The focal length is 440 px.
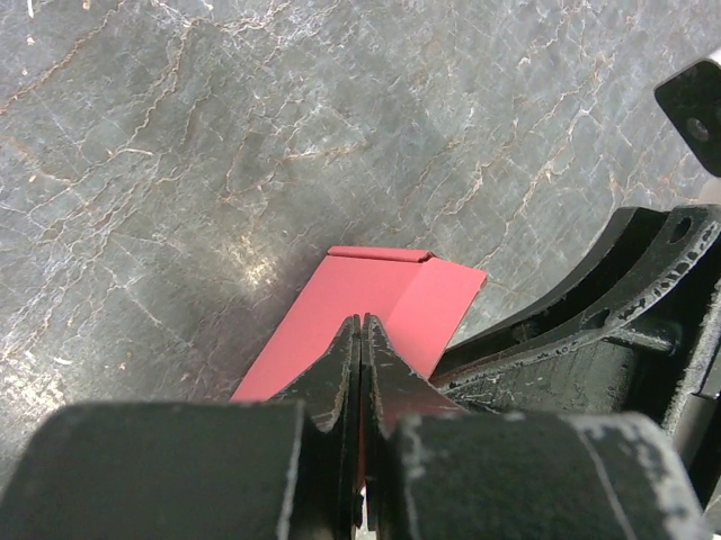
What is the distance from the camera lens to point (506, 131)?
290mm

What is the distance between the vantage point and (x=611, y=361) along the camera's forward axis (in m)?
0.131

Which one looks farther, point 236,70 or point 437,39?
point 437,39

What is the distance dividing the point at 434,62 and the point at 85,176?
0.643ft

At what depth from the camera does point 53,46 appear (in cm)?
17.5

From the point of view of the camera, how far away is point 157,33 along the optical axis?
19.2 cm

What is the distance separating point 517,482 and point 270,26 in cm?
23.5

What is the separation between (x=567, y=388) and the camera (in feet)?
0.443

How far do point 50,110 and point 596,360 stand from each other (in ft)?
0.721

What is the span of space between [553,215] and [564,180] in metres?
0.029

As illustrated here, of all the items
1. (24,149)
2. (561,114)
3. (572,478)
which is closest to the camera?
(572,478)

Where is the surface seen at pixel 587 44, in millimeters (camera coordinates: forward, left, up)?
(328, -165, 170)

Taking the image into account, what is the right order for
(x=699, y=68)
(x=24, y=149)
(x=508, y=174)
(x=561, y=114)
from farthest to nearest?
1. (x=561, y=114)
2. (x=508, y=174)
3. (x=24, y=149)
4. (x=699, y=68)

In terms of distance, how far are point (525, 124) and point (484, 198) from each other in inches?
2.53

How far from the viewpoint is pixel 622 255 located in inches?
6.24

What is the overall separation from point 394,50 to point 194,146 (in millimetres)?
127

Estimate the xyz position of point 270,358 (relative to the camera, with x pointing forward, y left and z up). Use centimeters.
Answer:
(21.0, 4.6, -4.2)

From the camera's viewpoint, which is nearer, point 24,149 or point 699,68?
point 699,68

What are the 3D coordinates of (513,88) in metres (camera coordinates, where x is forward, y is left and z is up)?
(0.293, -0.097, 0.122)

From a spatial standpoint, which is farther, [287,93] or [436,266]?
[287,93]

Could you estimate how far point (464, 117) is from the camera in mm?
274

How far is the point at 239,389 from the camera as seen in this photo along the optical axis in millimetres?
208

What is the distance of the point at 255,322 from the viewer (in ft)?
0.704
